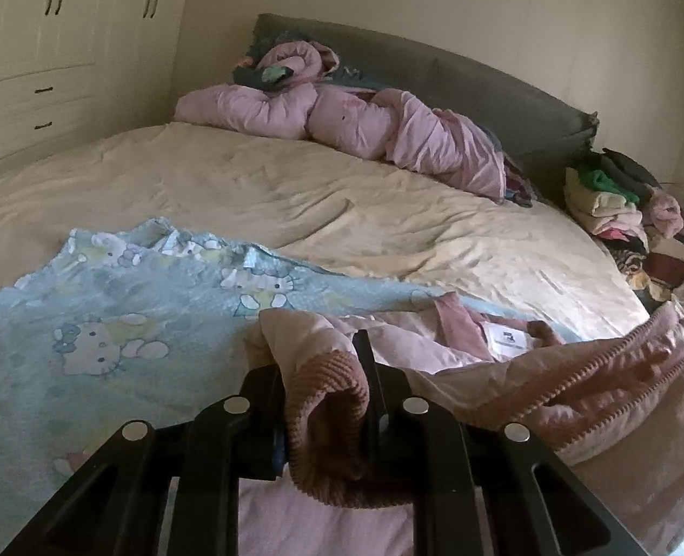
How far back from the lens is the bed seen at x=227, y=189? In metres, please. about 0.699m
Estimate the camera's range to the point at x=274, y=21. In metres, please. about 1.541m
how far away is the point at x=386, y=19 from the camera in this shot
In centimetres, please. about 154.1cm
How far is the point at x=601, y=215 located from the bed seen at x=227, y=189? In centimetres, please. about 160.3cm
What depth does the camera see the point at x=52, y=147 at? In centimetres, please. about 123.1cm
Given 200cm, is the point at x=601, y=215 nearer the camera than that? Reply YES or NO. YES
